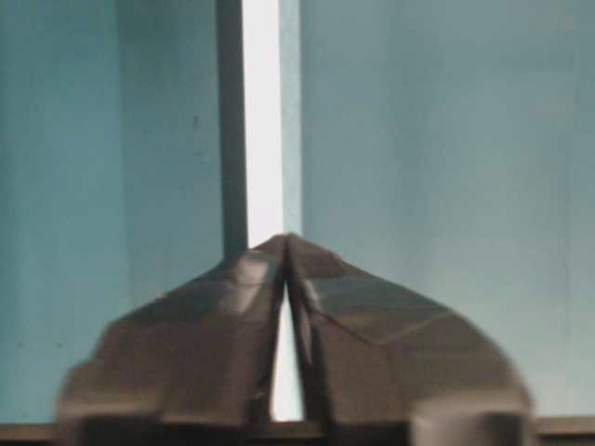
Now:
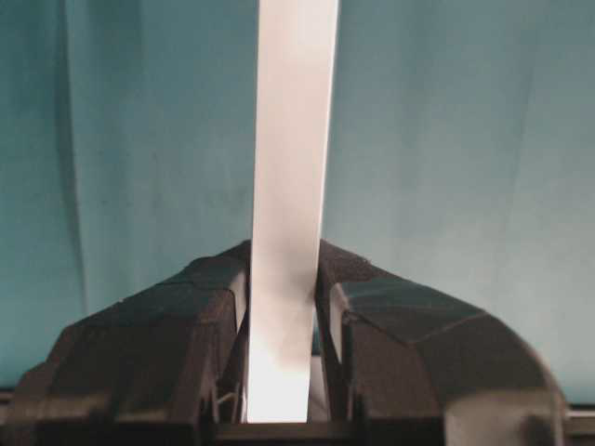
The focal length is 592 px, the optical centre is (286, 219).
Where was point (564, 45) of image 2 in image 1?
out of view
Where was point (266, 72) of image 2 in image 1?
moved
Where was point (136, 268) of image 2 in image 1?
out of view
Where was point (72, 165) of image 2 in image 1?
out of view
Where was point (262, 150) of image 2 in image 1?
moved
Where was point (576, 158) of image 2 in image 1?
out of view
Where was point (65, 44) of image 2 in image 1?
out of view
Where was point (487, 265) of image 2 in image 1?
out of view
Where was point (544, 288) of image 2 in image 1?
out of view
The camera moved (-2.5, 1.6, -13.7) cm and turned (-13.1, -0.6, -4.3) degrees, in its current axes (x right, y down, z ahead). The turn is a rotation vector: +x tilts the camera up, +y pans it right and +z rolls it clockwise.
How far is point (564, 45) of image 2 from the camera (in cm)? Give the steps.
Match in image 1: out of view, so can't triangulate
Estimated depth ≈ 35.0 cm
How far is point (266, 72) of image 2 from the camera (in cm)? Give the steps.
Match in image 1: it moved, so can't triangulate
Estimated depth ≈ 11.8 cm
